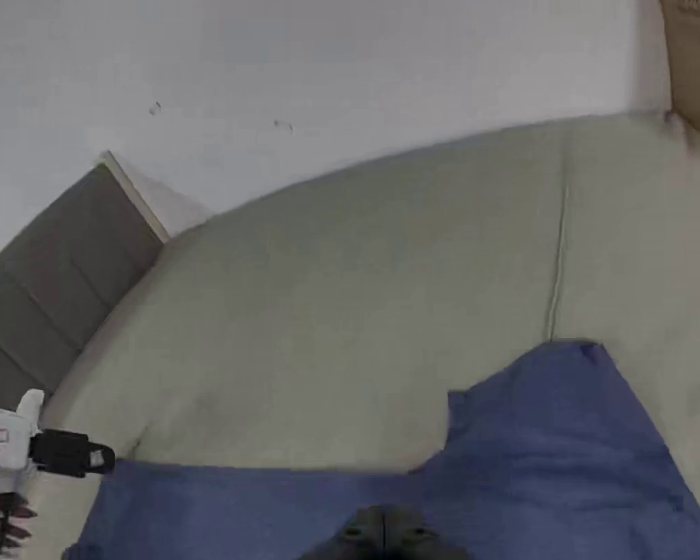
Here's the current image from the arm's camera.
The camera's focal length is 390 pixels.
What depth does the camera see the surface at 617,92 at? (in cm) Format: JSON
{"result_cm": 68.6}
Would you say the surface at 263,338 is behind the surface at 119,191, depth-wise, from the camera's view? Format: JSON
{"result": false}
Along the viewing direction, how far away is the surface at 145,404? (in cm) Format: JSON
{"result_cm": 53.3}
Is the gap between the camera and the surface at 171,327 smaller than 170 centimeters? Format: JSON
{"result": true}
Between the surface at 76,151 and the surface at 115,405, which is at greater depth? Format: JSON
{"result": "surface at 76,151"}
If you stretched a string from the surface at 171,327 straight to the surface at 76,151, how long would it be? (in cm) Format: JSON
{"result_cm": 91.2}
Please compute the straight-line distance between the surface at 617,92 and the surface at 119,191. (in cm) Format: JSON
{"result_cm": 138.9}
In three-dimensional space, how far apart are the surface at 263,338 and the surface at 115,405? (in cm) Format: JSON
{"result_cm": 32.0}
